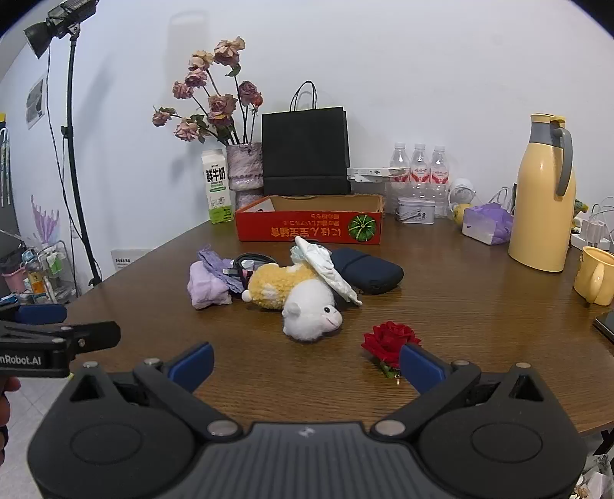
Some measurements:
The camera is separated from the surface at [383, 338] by 0.26 meters.
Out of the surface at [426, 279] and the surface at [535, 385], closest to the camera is the surface at [535, 385].
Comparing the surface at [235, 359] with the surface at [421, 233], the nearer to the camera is the surface at [235, 359].
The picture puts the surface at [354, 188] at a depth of 0.79 meters.
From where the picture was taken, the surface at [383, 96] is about 0.73 meters away.
